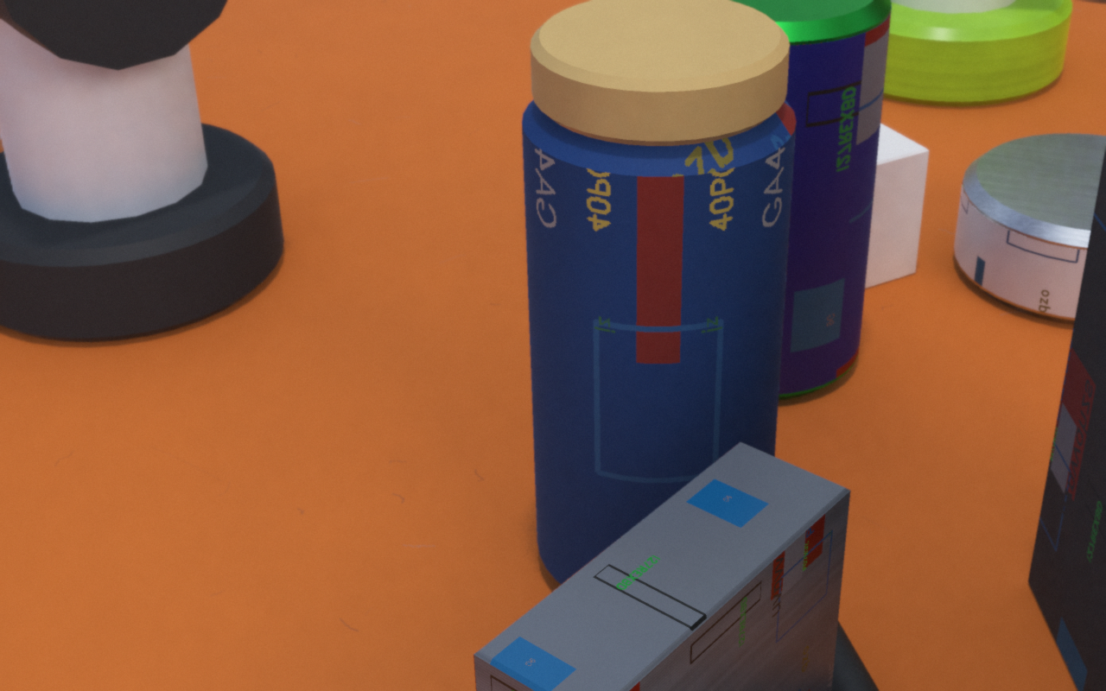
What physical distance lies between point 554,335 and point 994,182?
0.752ft

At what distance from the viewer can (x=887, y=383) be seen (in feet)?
1.596

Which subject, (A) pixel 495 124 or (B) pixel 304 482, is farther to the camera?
(A) pixel 495 124

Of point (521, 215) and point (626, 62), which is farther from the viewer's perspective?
point (521, 215)

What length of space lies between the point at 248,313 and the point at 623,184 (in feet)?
0.781

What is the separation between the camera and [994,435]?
18.17 inches

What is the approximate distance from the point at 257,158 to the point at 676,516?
0.298 meters

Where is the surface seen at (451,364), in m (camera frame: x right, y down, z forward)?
(-0.033, 0.006, 0.502)

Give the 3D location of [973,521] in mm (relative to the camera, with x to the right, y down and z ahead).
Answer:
(116, 48, 427)

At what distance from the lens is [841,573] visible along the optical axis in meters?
0.327

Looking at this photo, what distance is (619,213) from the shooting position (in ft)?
1.088

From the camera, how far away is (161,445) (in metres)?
0.467

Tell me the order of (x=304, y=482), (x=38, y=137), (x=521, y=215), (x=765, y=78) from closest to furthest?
(x=765, y=78) → (x=304, y=482) → (x=38, y=137) → (x=521, y=215)

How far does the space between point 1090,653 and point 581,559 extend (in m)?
0.122

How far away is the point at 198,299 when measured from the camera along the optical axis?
52.0 centimetres

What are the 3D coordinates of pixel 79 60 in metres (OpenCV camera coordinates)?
(-0.143, -0.086, 0.470)

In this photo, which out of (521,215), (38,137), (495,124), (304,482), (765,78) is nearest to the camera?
(765,78)

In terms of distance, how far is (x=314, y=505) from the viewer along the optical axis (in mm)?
440

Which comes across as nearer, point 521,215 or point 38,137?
point 38,137

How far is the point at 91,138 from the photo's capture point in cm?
50.3

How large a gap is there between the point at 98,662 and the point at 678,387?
0.532 feet

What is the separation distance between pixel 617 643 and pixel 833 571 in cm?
6.5

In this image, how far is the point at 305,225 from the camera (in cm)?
58.8
